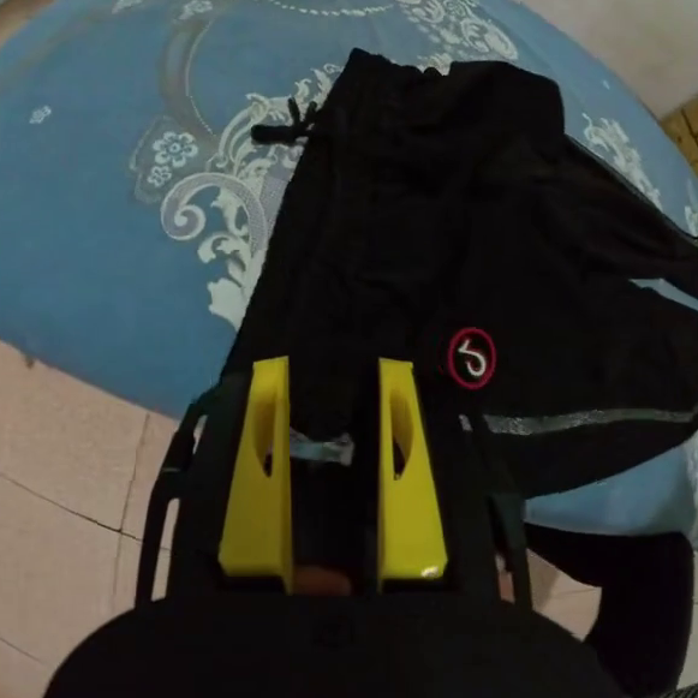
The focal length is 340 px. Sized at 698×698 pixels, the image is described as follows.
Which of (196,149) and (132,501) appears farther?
(132,501)

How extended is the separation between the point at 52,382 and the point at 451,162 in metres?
0.820

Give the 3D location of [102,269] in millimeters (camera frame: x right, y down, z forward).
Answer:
(-166, -57, 189)

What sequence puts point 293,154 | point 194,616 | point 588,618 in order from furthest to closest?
point 588,618, point 293,154, point 194,616

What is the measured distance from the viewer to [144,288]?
194 mm

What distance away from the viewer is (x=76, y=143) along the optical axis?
19.2cm

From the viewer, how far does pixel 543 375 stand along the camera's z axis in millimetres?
249

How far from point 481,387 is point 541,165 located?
0.235 m

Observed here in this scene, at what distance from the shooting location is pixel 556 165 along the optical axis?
304 mm

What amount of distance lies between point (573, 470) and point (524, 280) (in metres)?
0.171

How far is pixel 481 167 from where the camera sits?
25.5 centimetres

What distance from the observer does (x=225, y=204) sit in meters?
0.216

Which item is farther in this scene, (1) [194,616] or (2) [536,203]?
(2) [536,203]

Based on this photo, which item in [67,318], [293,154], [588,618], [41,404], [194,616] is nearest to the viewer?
[194,616]

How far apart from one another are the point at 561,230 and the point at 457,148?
12.8 cm

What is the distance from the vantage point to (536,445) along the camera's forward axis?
238 mm

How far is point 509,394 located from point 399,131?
0.716ft

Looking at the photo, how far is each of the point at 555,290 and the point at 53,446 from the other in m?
0.905

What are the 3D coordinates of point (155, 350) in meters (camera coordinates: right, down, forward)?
(-0.122, -0.001, 0.193)

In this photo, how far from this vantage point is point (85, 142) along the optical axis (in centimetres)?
19.4

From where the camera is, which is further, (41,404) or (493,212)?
(41,404)

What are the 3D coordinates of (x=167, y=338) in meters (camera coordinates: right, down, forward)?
(-0.114, -0.008, 0.194)

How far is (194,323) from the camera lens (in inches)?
7.82
